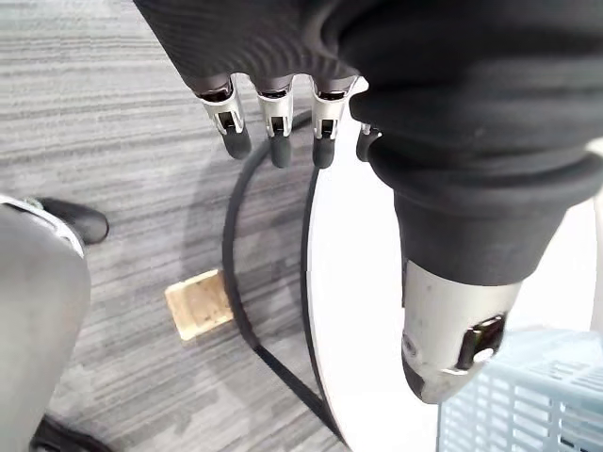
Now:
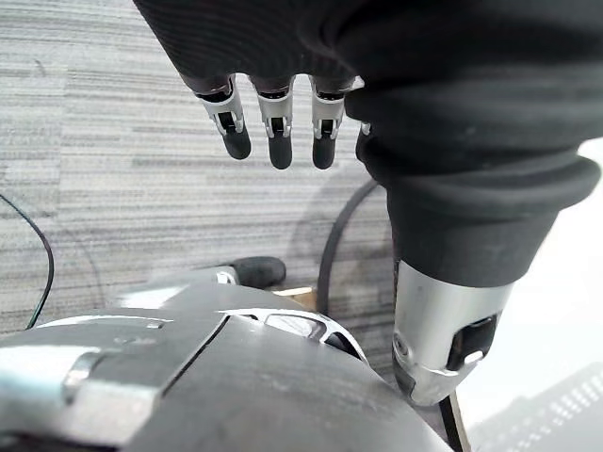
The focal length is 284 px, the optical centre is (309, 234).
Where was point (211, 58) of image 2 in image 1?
on the gripper
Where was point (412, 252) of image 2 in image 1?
on the gripper
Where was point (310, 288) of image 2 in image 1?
[215, 270]
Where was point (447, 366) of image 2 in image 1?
on the gripper
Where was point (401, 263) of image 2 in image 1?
on the gripper
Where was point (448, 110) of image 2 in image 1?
on the gripper
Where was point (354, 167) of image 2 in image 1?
hidden
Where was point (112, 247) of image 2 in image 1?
out of view
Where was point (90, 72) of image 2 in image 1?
out of view
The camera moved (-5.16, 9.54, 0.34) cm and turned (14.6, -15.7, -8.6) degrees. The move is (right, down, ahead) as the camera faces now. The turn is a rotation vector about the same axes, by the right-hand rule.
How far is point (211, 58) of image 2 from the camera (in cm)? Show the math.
Same point in image 1: it moves with the camera, so can't triangulate
Depth by eye ~ 8.8 cm
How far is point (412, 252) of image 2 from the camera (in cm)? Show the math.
Same point in image 1: it moves with the camera, so can't triangulate
Depth by eye ~ 7.1 cm
